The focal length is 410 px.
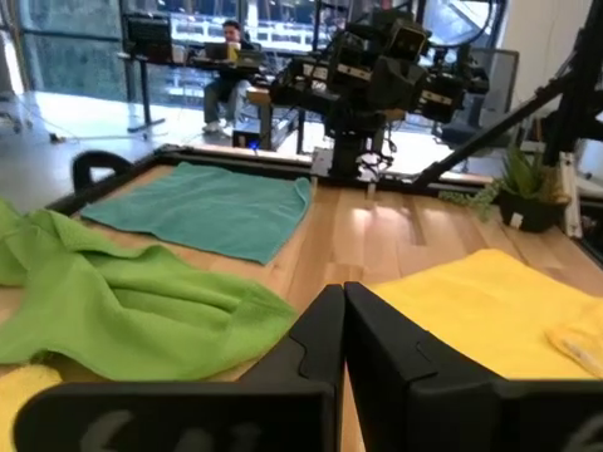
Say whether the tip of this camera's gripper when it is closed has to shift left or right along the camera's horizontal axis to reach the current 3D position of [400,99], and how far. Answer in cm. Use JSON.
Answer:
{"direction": "right", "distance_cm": 11.9}

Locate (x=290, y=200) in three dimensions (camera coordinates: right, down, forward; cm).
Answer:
(-1.8, -4.2, 67.0)

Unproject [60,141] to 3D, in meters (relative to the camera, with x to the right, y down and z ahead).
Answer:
(-2.349, -0.827, 3.958)

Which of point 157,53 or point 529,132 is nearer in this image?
point 529,132

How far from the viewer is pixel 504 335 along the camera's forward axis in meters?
0.38

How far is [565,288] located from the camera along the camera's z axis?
0.47m

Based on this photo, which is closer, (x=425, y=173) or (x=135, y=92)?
(x=425, y=173)

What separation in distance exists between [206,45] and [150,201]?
11.708 feet

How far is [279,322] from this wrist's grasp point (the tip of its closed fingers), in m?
0.27

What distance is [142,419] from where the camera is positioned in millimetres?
35

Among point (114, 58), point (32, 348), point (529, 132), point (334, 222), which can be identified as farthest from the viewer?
point (114, 58)

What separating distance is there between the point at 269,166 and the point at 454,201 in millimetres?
350

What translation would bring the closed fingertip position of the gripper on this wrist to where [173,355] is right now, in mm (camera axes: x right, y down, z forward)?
(-110, 81, 207)

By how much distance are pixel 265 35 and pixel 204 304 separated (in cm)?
402.3

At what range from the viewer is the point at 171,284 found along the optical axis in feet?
1.26

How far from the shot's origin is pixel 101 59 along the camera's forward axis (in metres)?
4.31

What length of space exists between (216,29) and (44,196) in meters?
2.27

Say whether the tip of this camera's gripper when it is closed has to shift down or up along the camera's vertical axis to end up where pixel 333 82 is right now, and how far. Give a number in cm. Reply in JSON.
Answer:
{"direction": "up", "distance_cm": 22.3}

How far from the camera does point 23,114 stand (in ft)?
13.84

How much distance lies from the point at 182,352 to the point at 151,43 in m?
4.05

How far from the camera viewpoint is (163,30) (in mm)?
3678

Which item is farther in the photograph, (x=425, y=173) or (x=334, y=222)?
(x=425, y=173)

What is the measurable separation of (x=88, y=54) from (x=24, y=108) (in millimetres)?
895

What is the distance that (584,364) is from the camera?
35.1cm

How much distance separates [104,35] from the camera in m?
4.22

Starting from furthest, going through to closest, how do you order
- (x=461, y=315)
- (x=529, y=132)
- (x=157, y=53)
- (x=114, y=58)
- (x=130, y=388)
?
(x=114, y=58) > (x=157, y=53) > (x=529, y=132) > (x=461, y=315) > (x=130, y=388)

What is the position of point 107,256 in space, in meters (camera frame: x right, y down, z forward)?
(-0.199, 0.032, 0.416)
